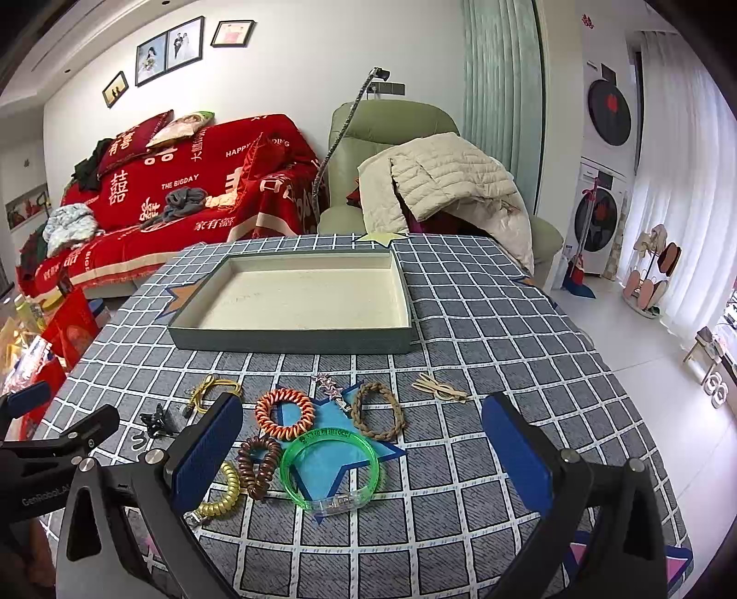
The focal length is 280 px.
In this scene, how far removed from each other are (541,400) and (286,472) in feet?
0.819

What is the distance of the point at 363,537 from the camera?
5.95 inches

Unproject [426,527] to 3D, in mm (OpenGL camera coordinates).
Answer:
(46, -149, -154)

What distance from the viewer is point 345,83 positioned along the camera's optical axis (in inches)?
54.75

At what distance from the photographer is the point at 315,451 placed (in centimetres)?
21.0

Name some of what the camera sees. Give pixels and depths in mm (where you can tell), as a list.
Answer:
- braided brown bracelet [378, 409]
- star clip [330, 390]: 257 mm
- orange spiral band [284, 413]
- grey checked cloth [484, 322]: 349 mm
- green bangle [330, 472]
- brown spiral band [258, 466]

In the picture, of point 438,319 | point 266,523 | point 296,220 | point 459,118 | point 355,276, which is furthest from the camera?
point 459,118

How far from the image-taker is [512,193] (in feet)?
2.563

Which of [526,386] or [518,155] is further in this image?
[518,155]

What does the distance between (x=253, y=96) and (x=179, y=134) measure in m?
0.560

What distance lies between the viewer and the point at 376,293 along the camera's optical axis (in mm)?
408

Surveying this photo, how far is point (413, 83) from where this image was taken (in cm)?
141.9

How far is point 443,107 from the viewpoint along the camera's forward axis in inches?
59.43

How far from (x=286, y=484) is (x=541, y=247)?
107.8 cm

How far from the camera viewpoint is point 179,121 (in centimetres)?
128.1

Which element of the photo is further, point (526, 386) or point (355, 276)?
point (355, 276)

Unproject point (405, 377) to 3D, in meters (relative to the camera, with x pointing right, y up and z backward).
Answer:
(0.044, -0.062, -0.277)

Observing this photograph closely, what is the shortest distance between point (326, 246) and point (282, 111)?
158.0cm
